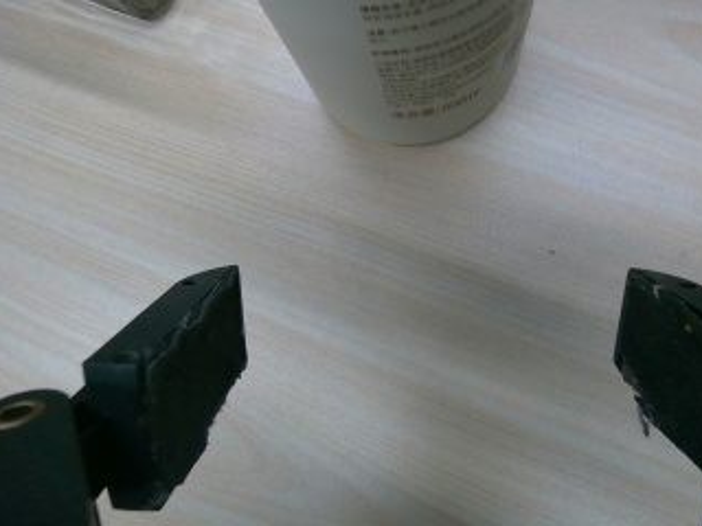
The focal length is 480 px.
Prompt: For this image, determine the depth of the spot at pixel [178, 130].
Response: Roughly 19.2 cm.

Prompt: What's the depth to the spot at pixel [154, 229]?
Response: Roughly 18.9 cm.

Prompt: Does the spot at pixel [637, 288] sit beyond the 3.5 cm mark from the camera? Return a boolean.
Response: True

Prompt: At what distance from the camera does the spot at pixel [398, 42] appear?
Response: Roughly 10.8 cm.

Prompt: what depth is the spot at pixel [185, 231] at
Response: Roughly 18.6 cm.

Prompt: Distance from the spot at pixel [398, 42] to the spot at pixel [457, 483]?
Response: Roughly 13.4 cm.

